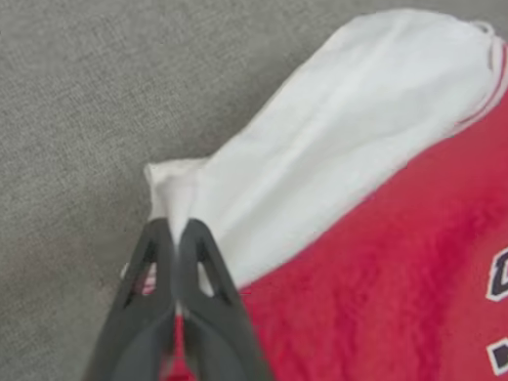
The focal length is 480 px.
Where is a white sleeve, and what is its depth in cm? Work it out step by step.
Pixel: (345, 118)
Edge pixels: (292, 74), (377, 188)
Apparent size = √((377 - 292)² + (188 - 74)²) = 142 px
Actual size ≈ 4.4 cm
Distance from the camera = focal length × actual size / apparent size = 480 × 4.4 / 142 = 14.9 cm
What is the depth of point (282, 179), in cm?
13.7
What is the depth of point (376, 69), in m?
0.15
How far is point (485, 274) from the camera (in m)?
0.20
